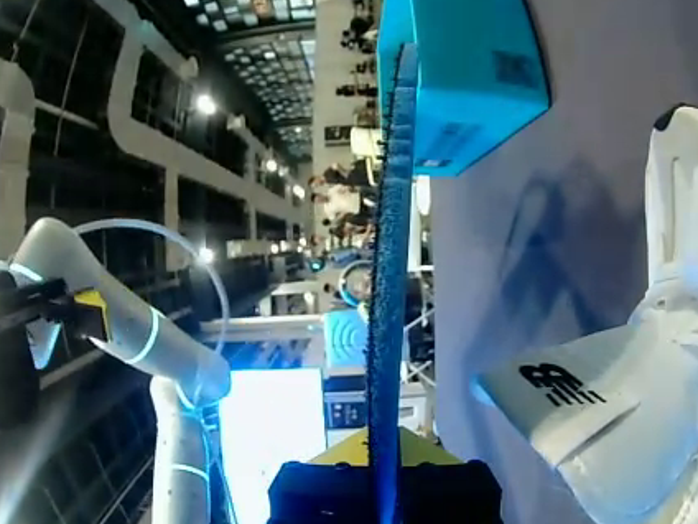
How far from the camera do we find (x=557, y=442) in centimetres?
5.8

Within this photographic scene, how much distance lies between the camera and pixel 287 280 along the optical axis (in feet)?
24.803

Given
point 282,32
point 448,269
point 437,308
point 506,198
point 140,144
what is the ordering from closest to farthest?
point 506,198 < point 448,269 < point 437,308 < point 140,144 < point 282,32

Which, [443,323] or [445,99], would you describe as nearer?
[445,99]

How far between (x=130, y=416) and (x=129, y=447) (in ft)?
1.944

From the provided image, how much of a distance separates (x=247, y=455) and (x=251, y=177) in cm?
726.5

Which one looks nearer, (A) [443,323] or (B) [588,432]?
(B) [588,432]

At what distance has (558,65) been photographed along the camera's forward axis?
10.20 inches

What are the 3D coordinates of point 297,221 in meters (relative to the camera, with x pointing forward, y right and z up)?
(7.932, -1.201, 0.940)

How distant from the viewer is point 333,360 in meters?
3.167

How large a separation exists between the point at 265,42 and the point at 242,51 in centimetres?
61.8

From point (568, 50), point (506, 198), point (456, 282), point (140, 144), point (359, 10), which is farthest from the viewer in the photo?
point (359, 10)

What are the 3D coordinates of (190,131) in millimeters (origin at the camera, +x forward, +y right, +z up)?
(6607, -3474, 2890)

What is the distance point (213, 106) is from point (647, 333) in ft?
28.007

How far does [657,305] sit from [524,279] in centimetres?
31.8

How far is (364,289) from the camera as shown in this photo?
313.1 centimetres

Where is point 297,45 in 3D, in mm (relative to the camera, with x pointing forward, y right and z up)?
(6528, -1251, 4789)

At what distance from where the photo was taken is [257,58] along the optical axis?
6.840 meters

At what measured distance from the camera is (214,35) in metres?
6.312

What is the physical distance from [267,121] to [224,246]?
3.271 m

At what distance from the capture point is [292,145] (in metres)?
8.043

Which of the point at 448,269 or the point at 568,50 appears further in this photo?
the point at 448,269

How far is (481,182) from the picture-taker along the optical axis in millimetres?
516
